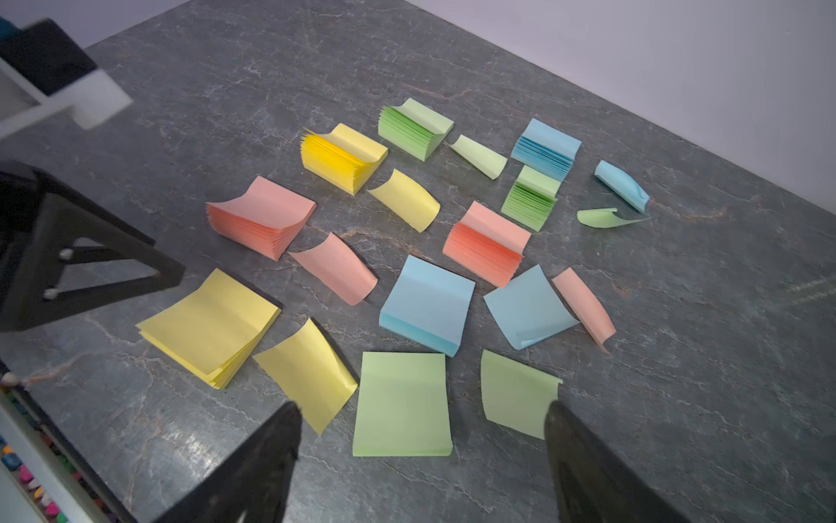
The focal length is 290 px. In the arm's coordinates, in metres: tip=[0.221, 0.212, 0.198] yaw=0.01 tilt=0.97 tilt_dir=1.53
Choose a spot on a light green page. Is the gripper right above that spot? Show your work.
Light green page: pixel (402, 426)
Where the gripper would land: (406, 425)
Offset right in the image ~ -0.004 m
Offset up in the image ~ -0.001 m
Image right, in the arm's axes = (cos(yaw), sin(yaw)) = (cos(0.01), sin(0.01)) = (1.000, 0.010)
Image up, in the arm's axes = (-sin(yaw), cos(yaw)) = (-0.010, 1.000)
Move = offset right * image right + offset up * image up = -0.004 * (1.000, 0.010) + (-0.001) * (-0.010, 1.000) = (-0.004, -0.001) m
New position = tip + move = (0.221, 0.212) + (-0.004, -0.001) = (0.217, 0.211) m
Distance to move = sqrt((-0.004)**2 + (-0.001)**2) = 0.004 m
Lined up (within 0.02 m)? 0.004 < 0.02, so yes
